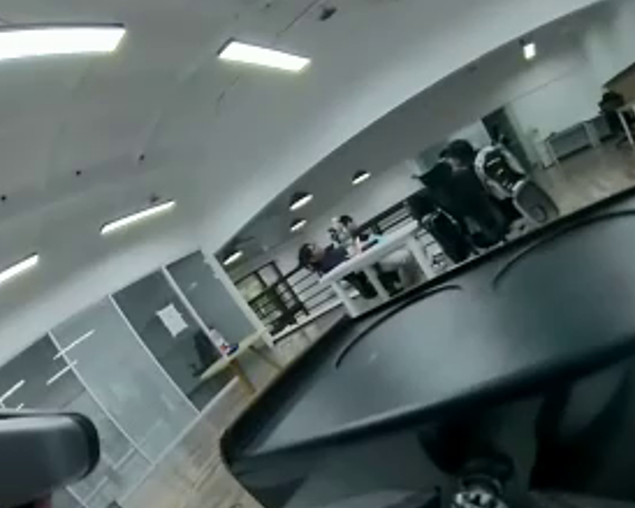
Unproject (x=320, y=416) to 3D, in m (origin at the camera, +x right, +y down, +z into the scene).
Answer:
(-0.002, 0.065, 0.140)

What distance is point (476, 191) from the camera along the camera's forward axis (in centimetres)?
239.2

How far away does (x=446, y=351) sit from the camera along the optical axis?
12.0 cm

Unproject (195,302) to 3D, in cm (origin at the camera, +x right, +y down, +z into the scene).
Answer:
(-191.4, 70.7, 585.8)

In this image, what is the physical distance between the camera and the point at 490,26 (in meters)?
3.423

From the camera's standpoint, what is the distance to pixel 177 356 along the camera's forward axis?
5322 mm

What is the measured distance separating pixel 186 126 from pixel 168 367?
3180 mm

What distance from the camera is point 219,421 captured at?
411.6cm

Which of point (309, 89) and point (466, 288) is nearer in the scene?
point (466, 288)

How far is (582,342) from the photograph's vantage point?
8.0 centimetres

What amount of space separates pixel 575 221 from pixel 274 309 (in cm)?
586.8

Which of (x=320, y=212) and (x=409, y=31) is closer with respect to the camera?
(x=409, y=31)

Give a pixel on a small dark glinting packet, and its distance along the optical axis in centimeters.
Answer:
(476,506), 7.9 centimeters

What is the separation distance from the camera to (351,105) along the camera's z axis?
448.0 centimetres

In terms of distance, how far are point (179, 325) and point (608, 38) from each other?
755.7 cm

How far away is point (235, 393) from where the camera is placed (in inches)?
190.87

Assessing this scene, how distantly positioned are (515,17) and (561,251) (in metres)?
4.543

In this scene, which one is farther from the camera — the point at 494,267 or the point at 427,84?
the point at 427,84
